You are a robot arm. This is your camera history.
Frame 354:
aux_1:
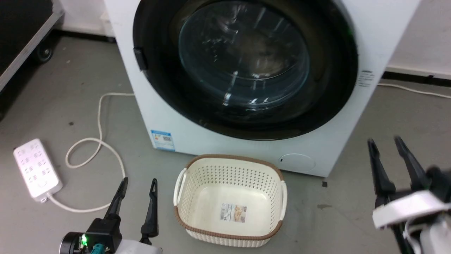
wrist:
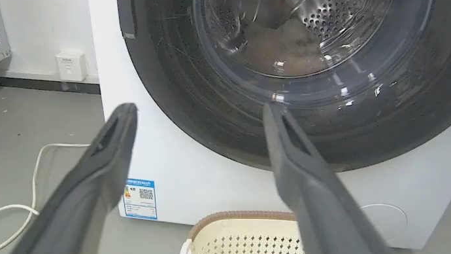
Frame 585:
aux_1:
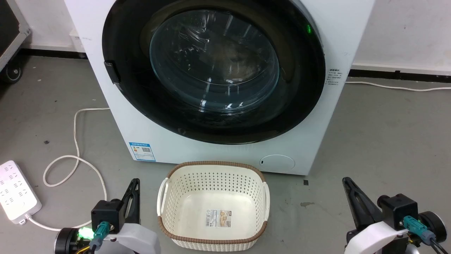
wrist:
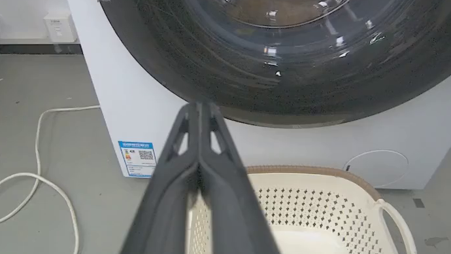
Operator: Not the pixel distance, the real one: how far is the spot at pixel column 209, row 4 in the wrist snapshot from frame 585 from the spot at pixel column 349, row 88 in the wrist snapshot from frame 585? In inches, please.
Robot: 9.2 inches.
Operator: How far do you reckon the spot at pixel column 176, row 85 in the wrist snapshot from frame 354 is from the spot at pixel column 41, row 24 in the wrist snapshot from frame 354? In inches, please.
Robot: 34.5 inches.
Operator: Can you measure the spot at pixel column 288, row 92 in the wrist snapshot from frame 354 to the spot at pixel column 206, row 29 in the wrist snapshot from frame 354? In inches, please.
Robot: 6.6 inches.
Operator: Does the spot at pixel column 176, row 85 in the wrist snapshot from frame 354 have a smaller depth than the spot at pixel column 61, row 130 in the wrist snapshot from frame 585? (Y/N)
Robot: Y.
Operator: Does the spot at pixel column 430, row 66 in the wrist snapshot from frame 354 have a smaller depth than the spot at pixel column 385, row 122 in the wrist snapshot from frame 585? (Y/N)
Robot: Y.
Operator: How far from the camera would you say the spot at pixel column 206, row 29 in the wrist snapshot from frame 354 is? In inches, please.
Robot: 18.8 inches.
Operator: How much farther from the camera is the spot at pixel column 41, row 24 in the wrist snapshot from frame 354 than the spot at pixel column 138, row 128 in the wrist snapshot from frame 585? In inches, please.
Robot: 18.6 inches.
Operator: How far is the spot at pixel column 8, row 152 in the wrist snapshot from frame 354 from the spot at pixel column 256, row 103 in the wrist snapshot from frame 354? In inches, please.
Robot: 30.8 inches.
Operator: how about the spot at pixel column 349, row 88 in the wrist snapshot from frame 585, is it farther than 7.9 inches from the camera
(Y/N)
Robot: Y.
